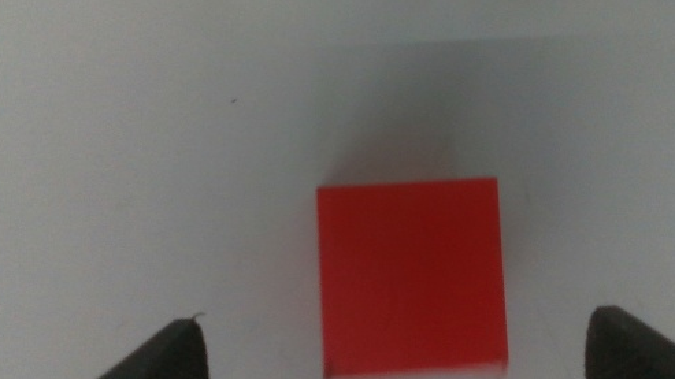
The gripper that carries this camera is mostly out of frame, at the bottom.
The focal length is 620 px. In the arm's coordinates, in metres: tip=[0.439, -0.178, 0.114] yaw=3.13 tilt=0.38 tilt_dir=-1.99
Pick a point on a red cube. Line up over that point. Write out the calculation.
Red cube: pixel (411, 233)
Going straight down, the gripper lands at: (367, 317)
Error right in the picture ~ 0.013 m
Error up in the picture ~ 0.021 m
Picture right, in the arm's axes = (cos(yaw), sin(yaw)) = (cos(3.13), sin(3.13)) = (-1.000, 0.012)
Picture up, in the arm's axes = (-sin(yaw), cos(yaw)) = (-0.012, -1.000)
Move = error right * picture right + error up * picture up = 0.013 * (-1.000, 0.012) + 0.021 * (-0.012, -1.000) = (-0.013, -0.021) m
Target = tip + move = (0.439, -0.178) + (-0.013, -0.021) = (0.426, -0.199) m
Distance to move = sqrt((-0.013)**2 + (-0.021)**2) = 0.025 m
Lined up to begin with (within 0.02 m)? 0.025 >= 0.02, so no
